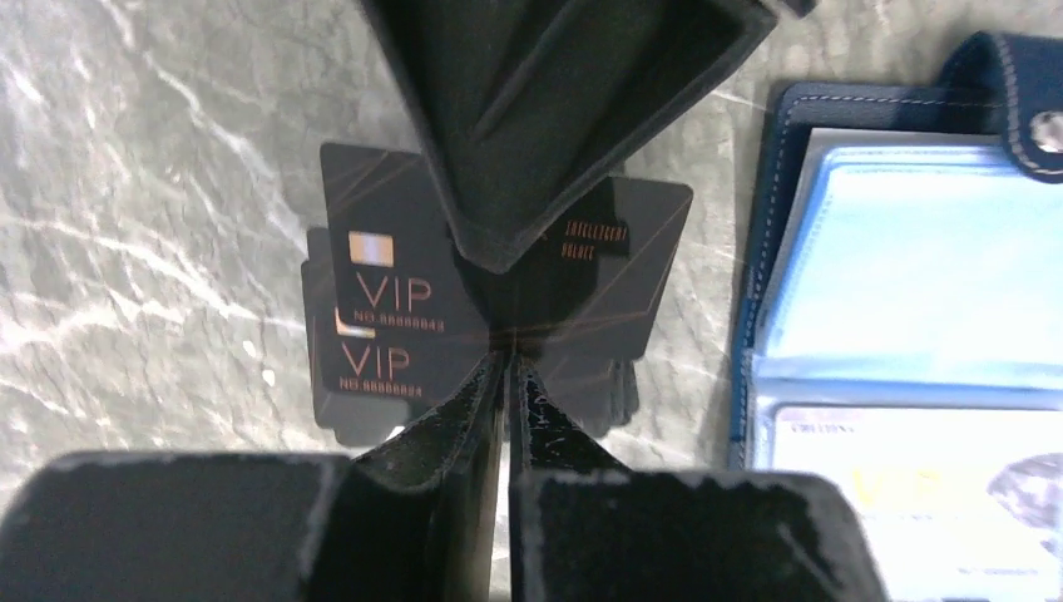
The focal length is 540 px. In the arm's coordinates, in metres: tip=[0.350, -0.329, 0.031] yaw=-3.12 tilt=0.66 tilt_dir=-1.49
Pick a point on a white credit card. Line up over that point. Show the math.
White credit card: at (947, 475)
Where the gripper would land: (511, 354)
Error right in the picture ≈ 0.127 m
Error up in the picture ≈ -0.031 m
Picture right, in the arm's axes = (cos(yaw), sin(yaw)) = (cos(-3.12), sin(-3.12)) = (-1.000, -0.022)
Picture up, in the arm's axes = (-sin(yaw), cos(yaw)) = (0.022, -1.000)
Move = error right × picture right + error up × picture up = 0.127 × (-1.000, -0.022) + (-0.031) × (0.022, -1.000) = (-0.128, 0.028) m
Target = tip + move = (0.350, -0.329) + (-0.128, 0.028) = (0.222, -0.301) m
Length of the move = √((-0.128)² + 0.028²) = 0.131 m
Lined up before moving (within 0.02 m)? 0.131 ≥ 0.02, so no
